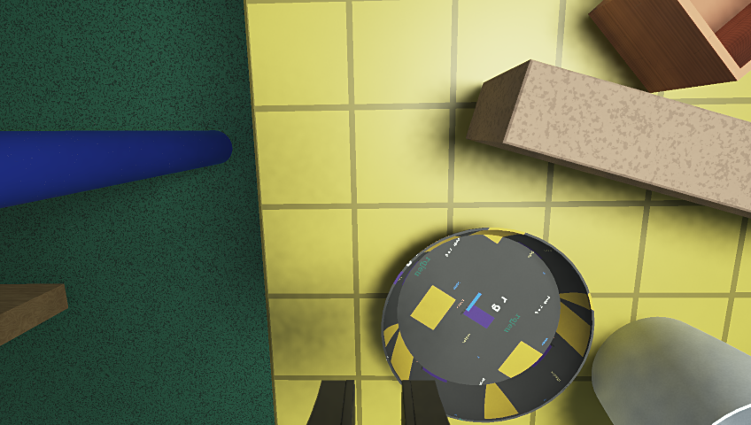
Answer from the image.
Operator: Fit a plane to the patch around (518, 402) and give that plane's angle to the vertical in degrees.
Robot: 20
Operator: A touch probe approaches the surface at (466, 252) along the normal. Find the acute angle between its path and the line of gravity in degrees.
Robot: 0
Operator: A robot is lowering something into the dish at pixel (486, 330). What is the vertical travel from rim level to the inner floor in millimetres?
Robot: 21
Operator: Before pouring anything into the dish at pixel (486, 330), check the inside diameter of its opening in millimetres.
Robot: 112
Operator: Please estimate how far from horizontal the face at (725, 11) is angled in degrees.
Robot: 0
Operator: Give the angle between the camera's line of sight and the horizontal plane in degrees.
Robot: 78
